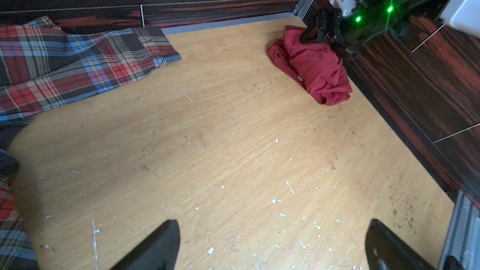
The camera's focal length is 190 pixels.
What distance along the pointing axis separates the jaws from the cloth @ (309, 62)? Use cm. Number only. 42.4
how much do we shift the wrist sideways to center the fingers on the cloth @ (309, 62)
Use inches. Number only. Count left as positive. -4.4
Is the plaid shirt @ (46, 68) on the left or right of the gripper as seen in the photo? left
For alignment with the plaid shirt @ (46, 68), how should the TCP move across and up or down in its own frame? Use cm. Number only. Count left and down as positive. (32.1, -2.1)
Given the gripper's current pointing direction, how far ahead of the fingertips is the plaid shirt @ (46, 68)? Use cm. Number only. 23.0
